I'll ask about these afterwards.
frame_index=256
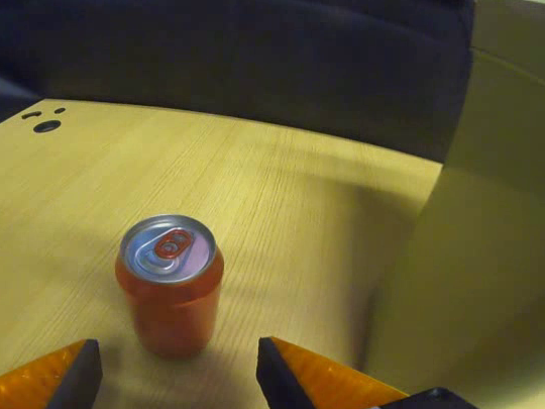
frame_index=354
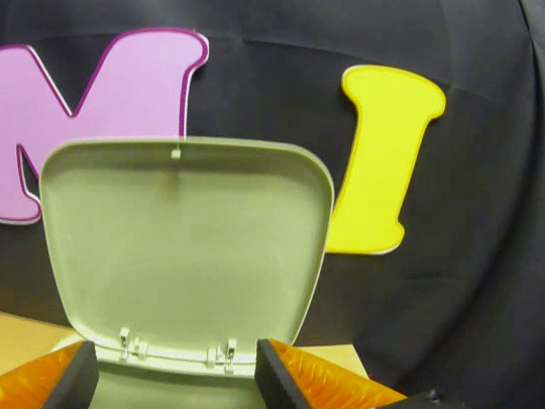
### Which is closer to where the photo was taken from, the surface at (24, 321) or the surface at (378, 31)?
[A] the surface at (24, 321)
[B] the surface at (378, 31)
B

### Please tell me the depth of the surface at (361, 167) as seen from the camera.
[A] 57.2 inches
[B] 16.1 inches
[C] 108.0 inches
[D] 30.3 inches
B

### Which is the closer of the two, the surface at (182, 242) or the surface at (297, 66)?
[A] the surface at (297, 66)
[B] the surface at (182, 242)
B

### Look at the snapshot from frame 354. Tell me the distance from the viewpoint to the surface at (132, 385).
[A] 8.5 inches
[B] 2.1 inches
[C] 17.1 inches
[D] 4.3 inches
A

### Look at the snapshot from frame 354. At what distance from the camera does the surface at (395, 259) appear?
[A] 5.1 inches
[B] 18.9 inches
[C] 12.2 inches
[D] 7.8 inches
B

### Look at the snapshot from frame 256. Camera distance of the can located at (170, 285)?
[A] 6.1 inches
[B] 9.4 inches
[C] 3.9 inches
A

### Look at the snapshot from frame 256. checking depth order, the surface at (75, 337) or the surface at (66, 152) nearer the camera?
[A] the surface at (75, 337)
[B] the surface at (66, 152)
A

